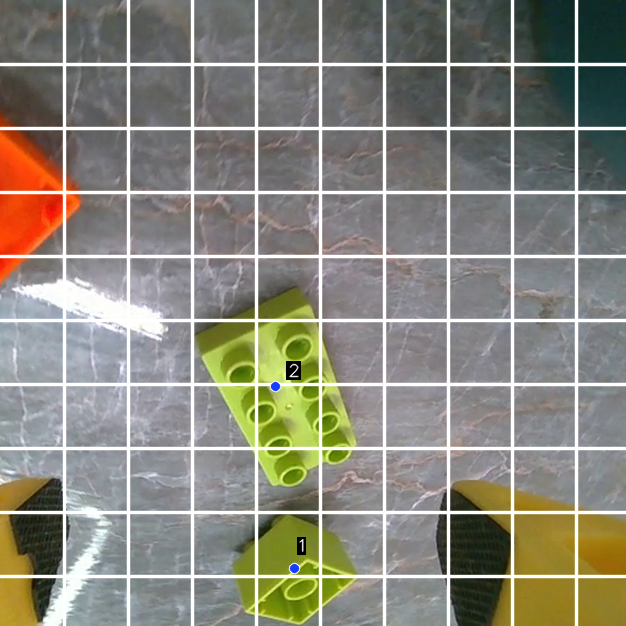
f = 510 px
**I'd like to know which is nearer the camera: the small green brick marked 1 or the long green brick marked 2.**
the long green brick

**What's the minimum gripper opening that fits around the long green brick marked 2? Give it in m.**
roughly 0.031 meters

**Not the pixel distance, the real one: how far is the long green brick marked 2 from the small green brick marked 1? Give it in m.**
roughly 0.074 meters

